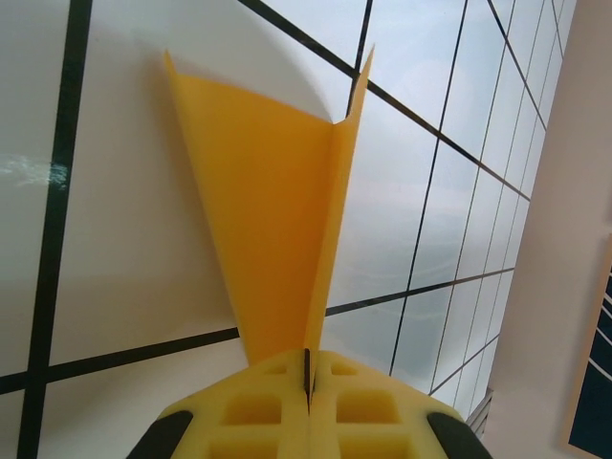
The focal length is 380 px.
**Question:** Is it the case that the surface at 309,160 is closer to the camera than the surface at 114,171? Return a boolean.
**Answer:** false

**Question:** Which of the surface at 561,171 or the surface at 21,136 is the shorter distance from the camera? Reply in plain English.
**Answer:** The surface at 21,136 is closer.

**Question:** How far is the surface at 304,225 from where the picture was taken? Reply in plain English.
**Answer:** It's about 13.8 cm away.

**Question:** Now determine: the surface at 279,409 or the surface at 605,319, which is farther from the camera? Reply in plain English.
**Answer:** The surface at 605,319 is the more distant one.

